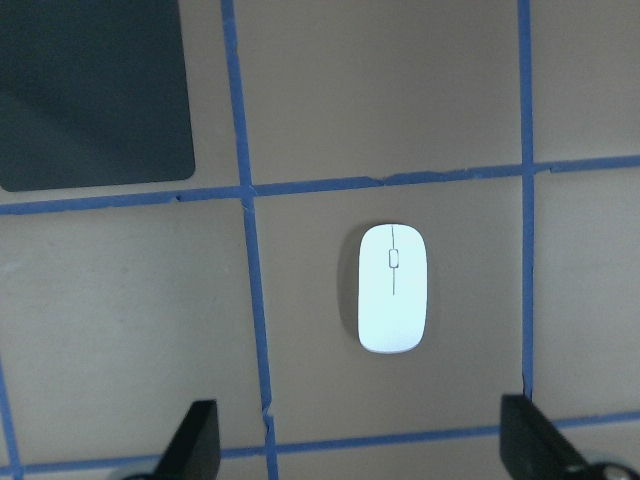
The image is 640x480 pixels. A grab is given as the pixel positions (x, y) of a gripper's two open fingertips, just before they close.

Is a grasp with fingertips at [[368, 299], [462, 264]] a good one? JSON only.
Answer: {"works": false, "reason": "finger_hits_object"}

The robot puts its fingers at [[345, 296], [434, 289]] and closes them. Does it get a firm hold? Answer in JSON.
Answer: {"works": true}

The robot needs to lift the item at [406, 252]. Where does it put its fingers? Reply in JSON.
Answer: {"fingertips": [[344, 289], [434, 286]]}

